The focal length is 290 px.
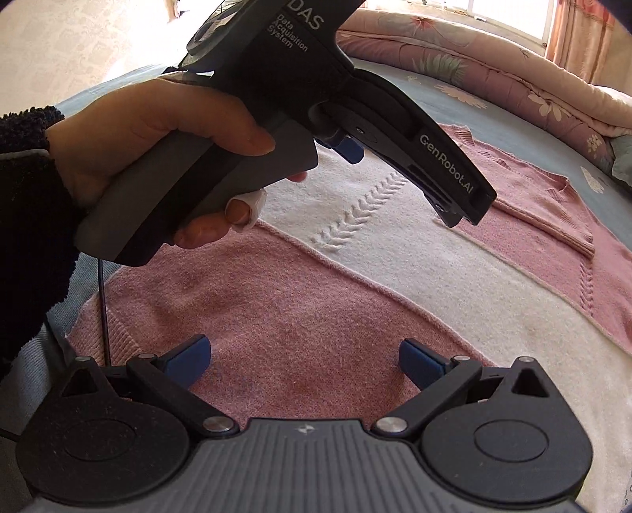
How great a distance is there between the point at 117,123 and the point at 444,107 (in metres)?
0.59

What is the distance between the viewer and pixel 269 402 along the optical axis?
14.0 centimetres

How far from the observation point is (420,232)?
8.81 inches

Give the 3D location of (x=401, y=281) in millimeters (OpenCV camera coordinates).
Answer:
(63, 6, 189)

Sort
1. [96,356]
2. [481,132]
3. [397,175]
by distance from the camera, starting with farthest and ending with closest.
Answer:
1. [481,132]
2. [397,175]
3. [96,356]

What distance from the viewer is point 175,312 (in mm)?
171

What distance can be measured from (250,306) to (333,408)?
7.8 cm

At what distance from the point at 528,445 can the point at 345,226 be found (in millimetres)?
196

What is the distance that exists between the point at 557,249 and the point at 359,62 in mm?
814

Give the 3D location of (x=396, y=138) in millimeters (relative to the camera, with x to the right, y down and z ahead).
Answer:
(34, -51, 101)

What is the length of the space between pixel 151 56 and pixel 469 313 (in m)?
1.96

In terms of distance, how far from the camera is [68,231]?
10.9 centimetres

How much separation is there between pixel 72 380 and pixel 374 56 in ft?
3.47

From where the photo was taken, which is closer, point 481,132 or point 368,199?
point 368,199

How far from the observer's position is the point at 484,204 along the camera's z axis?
11.4 centimetres

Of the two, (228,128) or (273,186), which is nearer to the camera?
(228,128)

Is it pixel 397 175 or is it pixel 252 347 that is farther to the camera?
pixel 397 175

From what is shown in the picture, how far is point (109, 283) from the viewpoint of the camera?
0.18 metres

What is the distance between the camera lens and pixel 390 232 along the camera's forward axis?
0.22 metres

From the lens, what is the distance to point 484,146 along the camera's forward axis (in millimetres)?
369

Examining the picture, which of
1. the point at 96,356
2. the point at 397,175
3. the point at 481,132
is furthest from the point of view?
the point at 481,132

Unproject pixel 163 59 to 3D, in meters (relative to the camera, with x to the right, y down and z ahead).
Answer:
(-0.870, -1.296, 1.285)

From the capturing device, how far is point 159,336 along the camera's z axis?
0.16m
